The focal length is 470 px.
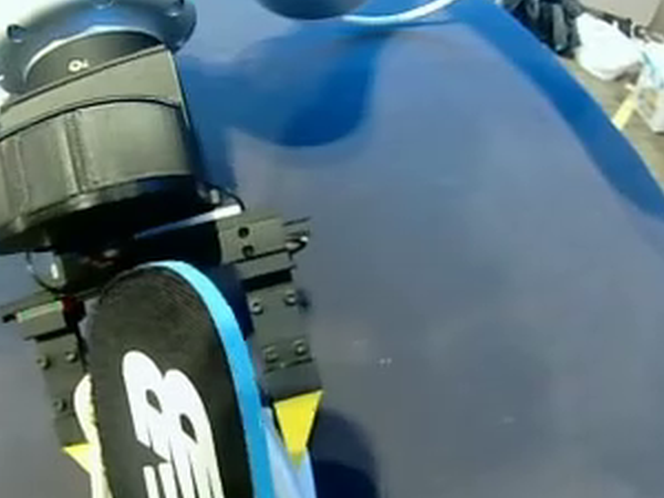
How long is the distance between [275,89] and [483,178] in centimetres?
17.6

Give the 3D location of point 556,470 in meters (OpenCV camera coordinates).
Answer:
(0.132, 0.113, 0.221)

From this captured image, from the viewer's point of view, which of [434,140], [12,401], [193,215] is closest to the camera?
[193,215]

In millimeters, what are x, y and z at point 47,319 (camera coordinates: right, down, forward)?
(-117, 25, 166)

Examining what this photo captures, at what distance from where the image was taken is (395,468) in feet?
0.719

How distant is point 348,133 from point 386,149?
30 millimetres

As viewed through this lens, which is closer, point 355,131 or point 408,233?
point 408,233

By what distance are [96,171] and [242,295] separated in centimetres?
8.9

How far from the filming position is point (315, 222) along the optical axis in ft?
0.978

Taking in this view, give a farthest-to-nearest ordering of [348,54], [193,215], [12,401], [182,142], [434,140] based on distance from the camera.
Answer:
[348,54]
[434,140]
[12,401]
[193,215]
[182,142]

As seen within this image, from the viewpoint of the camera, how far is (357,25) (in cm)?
43.4

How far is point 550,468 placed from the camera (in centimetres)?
22.1

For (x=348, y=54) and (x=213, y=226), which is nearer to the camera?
(x=213, y=226)

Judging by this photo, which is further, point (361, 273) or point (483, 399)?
point (361, 273)

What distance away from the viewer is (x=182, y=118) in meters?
0.128

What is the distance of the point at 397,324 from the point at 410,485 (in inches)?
3.53

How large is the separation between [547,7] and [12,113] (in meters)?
2.242

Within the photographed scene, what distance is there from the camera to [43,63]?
0.479 feet

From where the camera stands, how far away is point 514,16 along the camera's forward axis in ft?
6.069

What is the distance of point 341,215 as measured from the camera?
302mm

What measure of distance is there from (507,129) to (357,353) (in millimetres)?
232

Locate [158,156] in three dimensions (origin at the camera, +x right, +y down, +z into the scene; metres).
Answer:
(-0.043, -0.025, 0.114)

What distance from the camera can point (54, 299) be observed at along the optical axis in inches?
6.59
